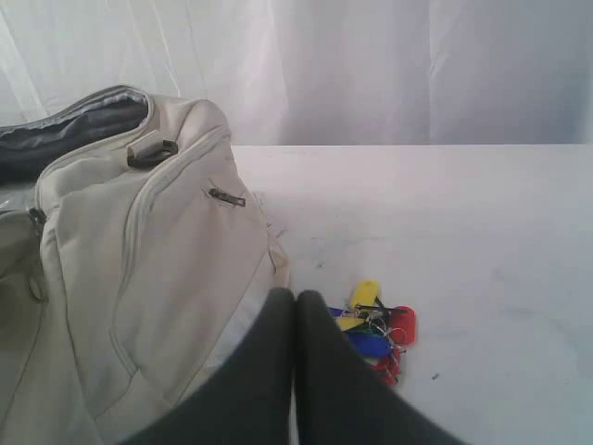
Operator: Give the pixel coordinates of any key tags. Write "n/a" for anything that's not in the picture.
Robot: x=375, y=329
